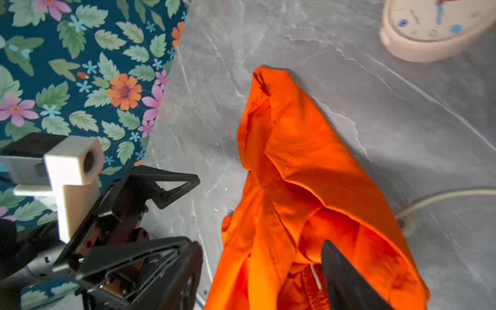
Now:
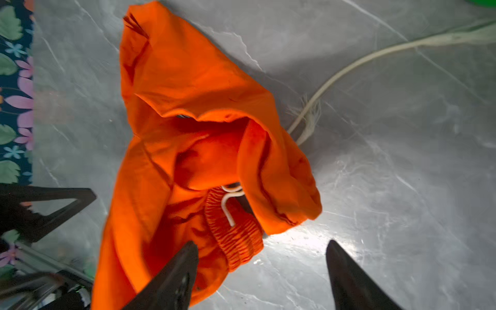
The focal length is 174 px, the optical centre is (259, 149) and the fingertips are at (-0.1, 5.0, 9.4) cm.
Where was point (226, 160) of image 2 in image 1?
[339, 244]
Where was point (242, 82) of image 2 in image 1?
[353, 169]
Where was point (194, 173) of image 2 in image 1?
[309, 242]
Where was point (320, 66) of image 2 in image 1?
[430, 179]
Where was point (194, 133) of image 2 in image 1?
[310, 206]
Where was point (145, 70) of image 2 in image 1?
[273, 134]
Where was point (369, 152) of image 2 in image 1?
[468, 278]
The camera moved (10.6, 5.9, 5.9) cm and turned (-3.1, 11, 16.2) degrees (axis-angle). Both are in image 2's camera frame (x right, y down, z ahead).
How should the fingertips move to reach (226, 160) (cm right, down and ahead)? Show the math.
Match in image 1: (339, 244)
Lens distortion: small
Without the rotation = (339, 244) rotated by (3.1, -11, -16.2) degrees = (320, 207)
Disparity in x = 320 − 226 = 94 px
Pixels from centre = 320 − 259 = 61 px
Depth = (focal length × move right − pixels from centre × move ahead) ÷ disparity = (174 × 10.6 − 61 × 5.9) ÷ 94 = (1844.4 − 359.9) ÷ 94 = 1484.5 ÷ 94 = 15.8 cm
Right of the camera = (x − centre x) × depth ÷ focal length = (226 − 259) × 15.8 ÷ 174 = -3.0 cm
Down from the camera = (y − centre y) × depth ÷ focal length = (160 − 149) × 15.8 ÷ 174 = 1.0 cm
From the fingertips = (right, down, depth) − fingertips = (-3.0, 1.0, 15.8) − (-0.1, 5.0, 9.4) = (-2.9, -4.0, 6.4) cm
If I closed now, would that point be between the fingertips? no
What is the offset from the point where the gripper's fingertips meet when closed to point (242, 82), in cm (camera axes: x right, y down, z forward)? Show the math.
Match in image 1: (353, 169)
Lens distortion: small
Without the rotation = (353, 169) rotated by (3.1, -11, -16.2) degrees = (314, 138)
Disparity in x = 314 − 242 = 72 px
Pixels from centre = 314 − 259 = 55 px
Depth = (focal length × move right − pixels from centre × move ahead) ÷ disparity = (174 × 10.6 − 55 × 5.9) ÷ 72 = (1844.4 − 324.5) ÷ 72 = 1519.9 ÷ 72 = 21.1 cm
Right of the camera ≈ -2.1 cm
Down from the camera ≈ -7.7 cm
From the fingertips = (right, down, depth) − fingertips = (-2.1, -7.7, 21.1) − (-0.1, 5.0, 9.4) = (-2.0, -12.7, 11.7) cm
If I closed now, would that point be between the fingertips? no
